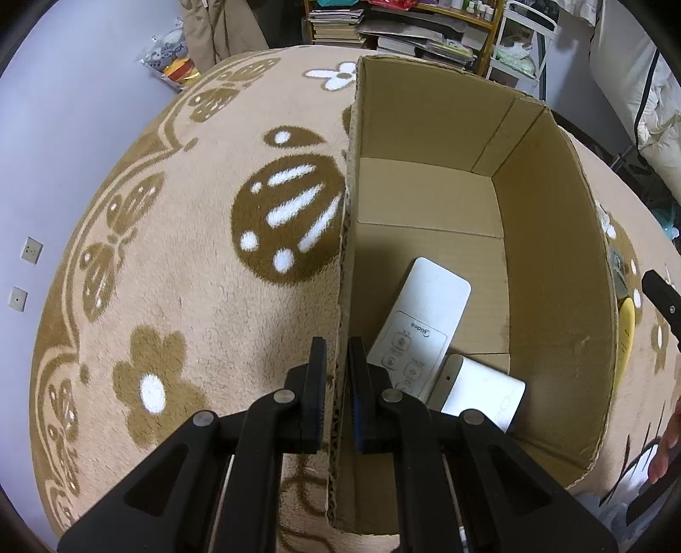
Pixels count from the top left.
(1) What depth would a depth sensor at the camera report for point (562, 292)?
Solution: Approximately 123 mm.
(2) If you measured straight from point (562, 292) to point (391, 288) with a ruler, what would you get?
Solution: Approximately 124 mm.
(3) Find the distance between point (163, 326) and the camera.
Solution: Approximately 190 mm.
(4) Need depth of point (332, 266) from the camera.
Solution: Approximately 197 mm.
(5) Tell me how far into the scene point (216, 246) sits, measured from the camera.
Solution: Approximately 207 mm.
(6) Estimate the true distance between point (216, 246) and point (409, 219).
Solution: Approximately 163 mm.
(7) At what distance from the camera does point (409, 219) appear?
Solution: Approximately 203 mm.
(8) dist point (163, 326) to point (170, 418)?
Solution: Approximately 81 mm.
